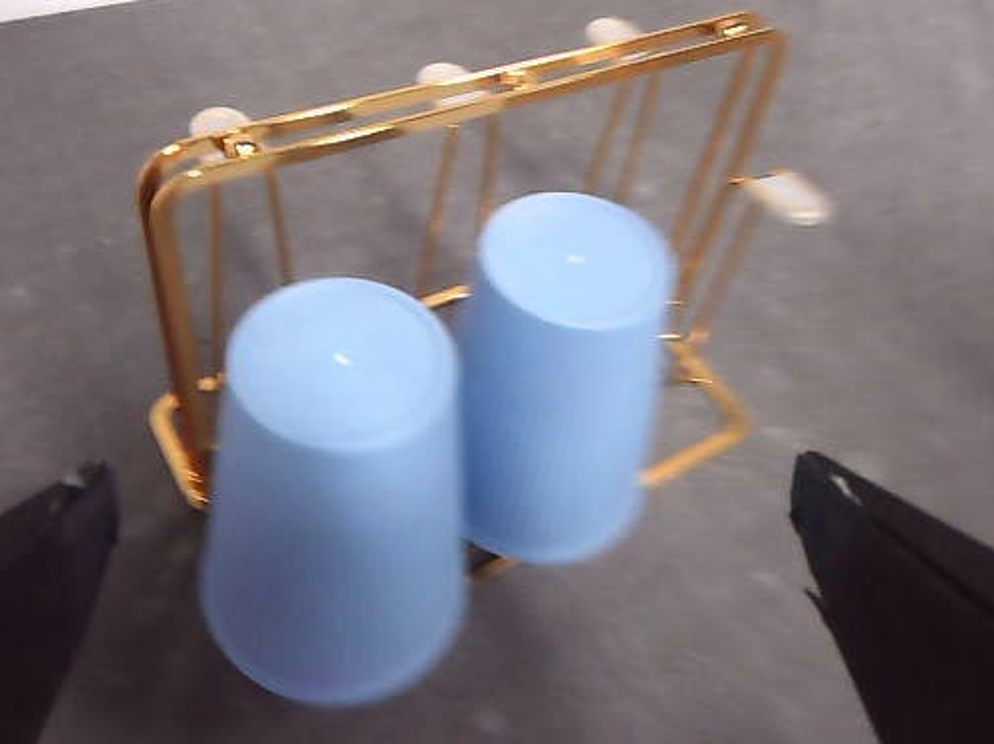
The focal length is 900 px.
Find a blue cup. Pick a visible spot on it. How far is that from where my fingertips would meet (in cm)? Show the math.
Where the fingertips would meet: pixel (464, 485), depth ≈ 12.3 cm
Blue cup: pixel (334, 586), depth ≈ 23.4 cm
Ahead = object depth - fingertip depth = 23.4 - 12.3 = 11.1 cm
Right of the fingertips ≈ -3.3 cm
Down from the fingertips ≈ 5.3 cm
Distance = √(ahead² + right² + down²) = √(11.1² + (-3.3)² + 5.3²) = 12.7 cm
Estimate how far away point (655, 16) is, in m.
0.66
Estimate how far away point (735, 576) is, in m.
0.36
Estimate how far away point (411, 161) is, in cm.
51.3
